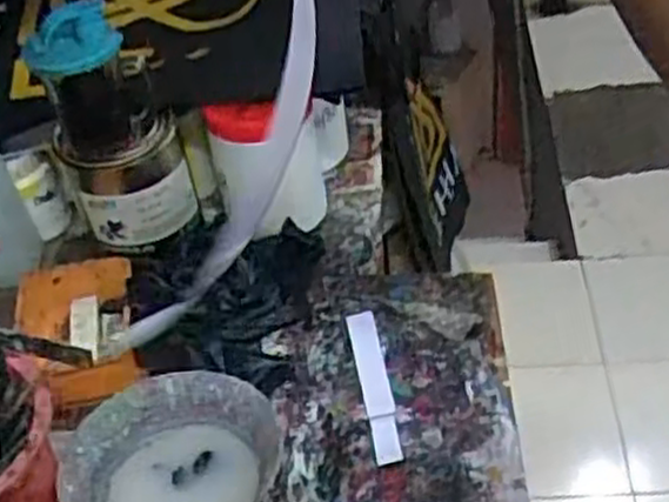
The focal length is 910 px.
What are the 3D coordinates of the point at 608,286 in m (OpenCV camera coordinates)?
(0.592, 0.076, 1.932)

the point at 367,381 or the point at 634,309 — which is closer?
the point at 367,381

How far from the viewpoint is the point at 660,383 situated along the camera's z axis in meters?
1.788

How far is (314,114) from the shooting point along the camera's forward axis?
89.9 centimetres

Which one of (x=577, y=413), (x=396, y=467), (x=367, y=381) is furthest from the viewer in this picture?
(x=577, y=413)

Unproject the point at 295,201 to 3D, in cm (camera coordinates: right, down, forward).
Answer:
(-4.1, -5.2, 99.6)

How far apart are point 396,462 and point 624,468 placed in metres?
1.253

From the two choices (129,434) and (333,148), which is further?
(333,148)

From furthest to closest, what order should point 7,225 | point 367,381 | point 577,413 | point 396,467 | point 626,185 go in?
point 626,185
point 577,413
point 7,225
point 367,381
point 396,467

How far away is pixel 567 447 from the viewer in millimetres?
1785

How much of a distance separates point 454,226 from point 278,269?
29.98 inches

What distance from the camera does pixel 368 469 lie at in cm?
69.3

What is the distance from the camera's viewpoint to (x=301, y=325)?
814 mm

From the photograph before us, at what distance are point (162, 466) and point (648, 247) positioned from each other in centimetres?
155.7

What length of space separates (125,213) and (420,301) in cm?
27.5

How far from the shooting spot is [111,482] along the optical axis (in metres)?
0.674

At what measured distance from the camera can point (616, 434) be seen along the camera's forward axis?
180.4 centimetres

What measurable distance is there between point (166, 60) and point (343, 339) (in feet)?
1.116

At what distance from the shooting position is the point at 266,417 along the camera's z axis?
27.36 inches

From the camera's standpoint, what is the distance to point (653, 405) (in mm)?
1796

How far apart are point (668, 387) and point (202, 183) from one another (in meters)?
1.219

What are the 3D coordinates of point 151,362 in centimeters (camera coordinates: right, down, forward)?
(-15.1, 9.3, 76.0)

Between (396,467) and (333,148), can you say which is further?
(333,148)
